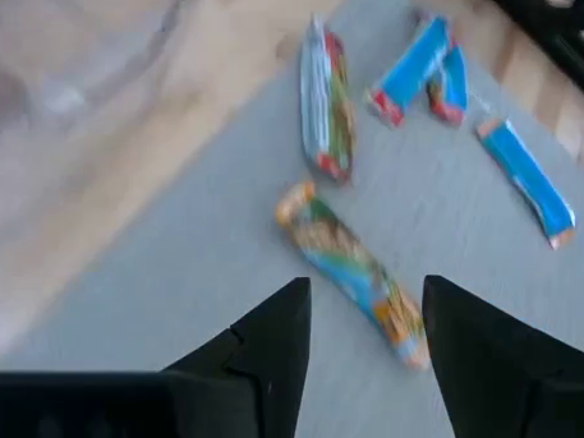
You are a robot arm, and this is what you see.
### How far does the camera sit from the point at (346, 318)?
26.4 centimeters

### Determine the additional camera distance of the point at (524, 279) over the point at (256, 257).
9.0 centimeters

### What's the distance from my viewpoint to the point at (90, 82)?
25.5 centimeters

### How much further from the lens than the point at (372, 160) is the point at (541, 22)?
18.0 centimeters

### Distance of the point at (538, 342) from camera < 16 centimeters?
yes

### How distant is the point at (541, 22) from the point at (90, 82)?
53.3 centimeters

